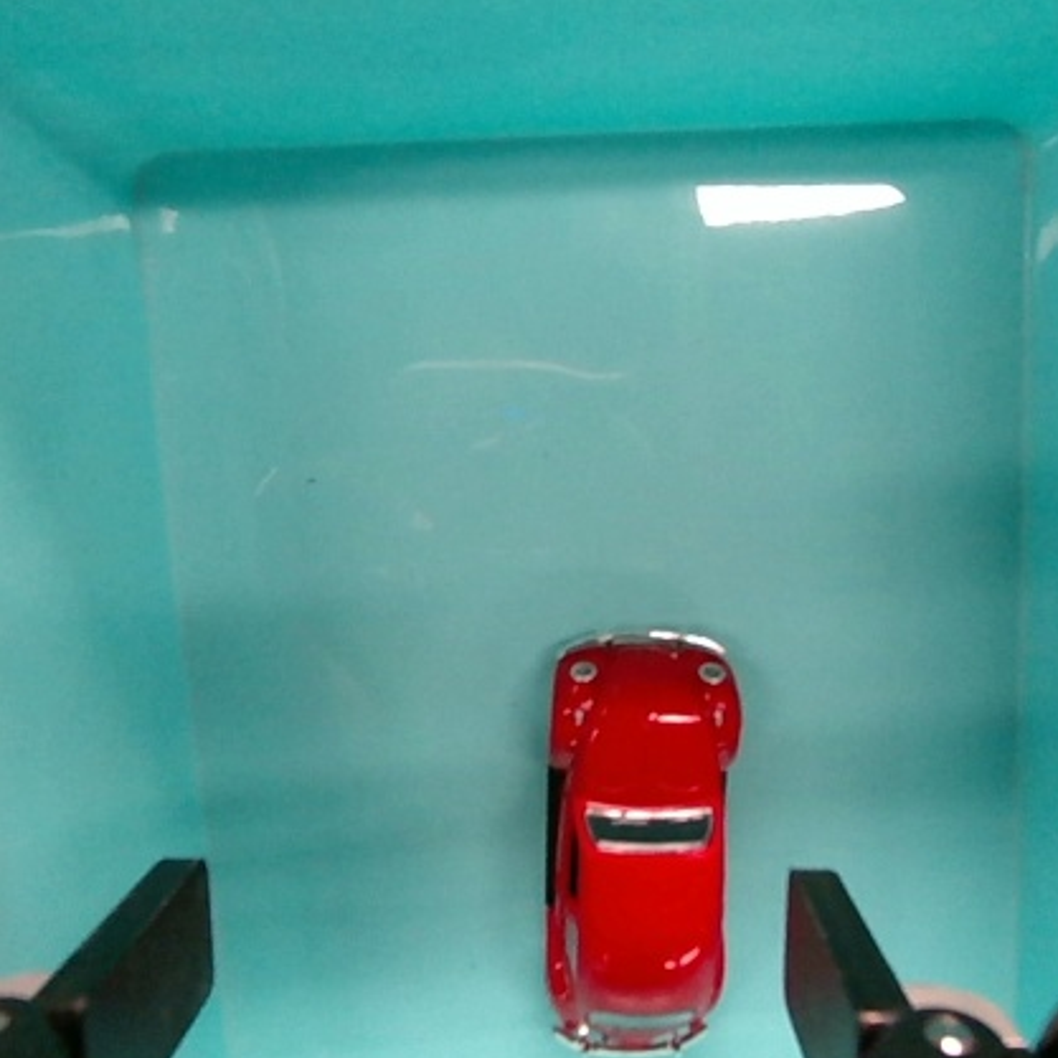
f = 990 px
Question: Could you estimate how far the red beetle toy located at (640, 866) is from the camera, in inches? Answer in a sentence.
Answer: Measured from the camera, the red beetle toy located at (640, 866) is 8.8 inches away.

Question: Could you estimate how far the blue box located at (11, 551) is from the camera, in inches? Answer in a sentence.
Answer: Measured from the camera, the blue box located at (11, 551) is 7.1 inches away.

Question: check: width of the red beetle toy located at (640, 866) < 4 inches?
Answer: Yes

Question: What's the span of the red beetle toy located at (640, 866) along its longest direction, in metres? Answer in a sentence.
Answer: Based on the photo, the length of the red beetle toy located at (640, 866) is estimated at 0.104 metres.

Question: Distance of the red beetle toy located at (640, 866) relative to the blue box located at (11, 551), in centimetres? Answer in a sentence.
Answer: Taking depth into account, the blue box located at (11, 551) and the red beetle toy located at (640, 866) are 14.6 centimetres apart.

